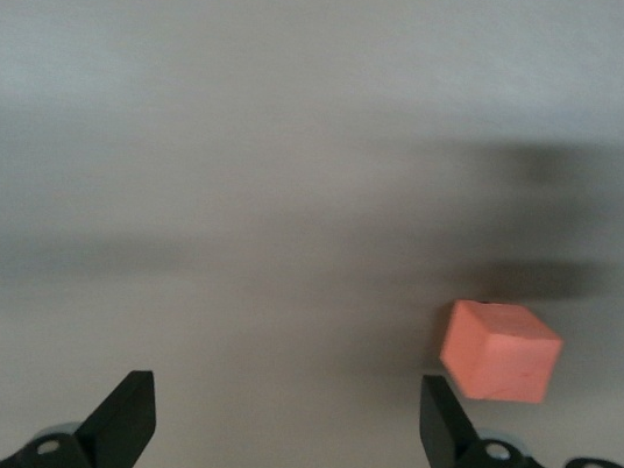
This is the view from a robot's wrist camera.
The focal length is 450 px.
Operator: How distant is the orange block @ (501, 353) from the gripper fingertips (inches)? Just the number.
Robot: 9.0
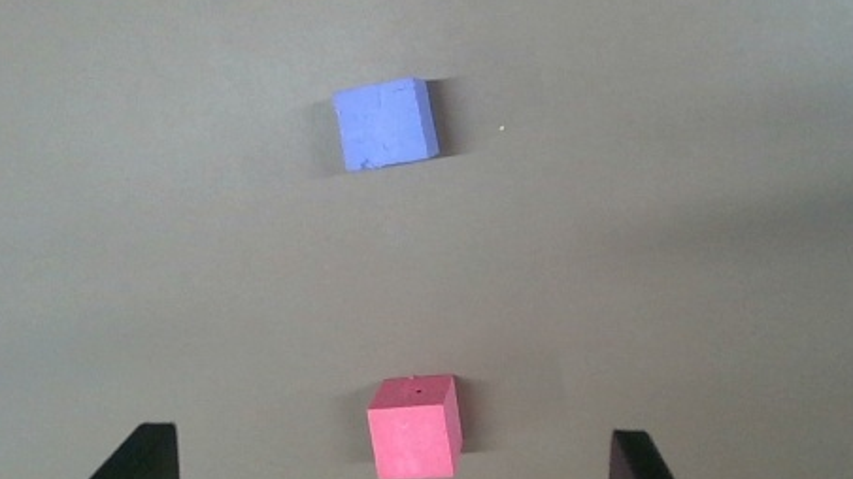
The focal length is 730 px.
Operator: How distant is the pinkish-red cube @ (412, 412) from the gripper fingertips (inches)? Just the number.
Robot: 15.9
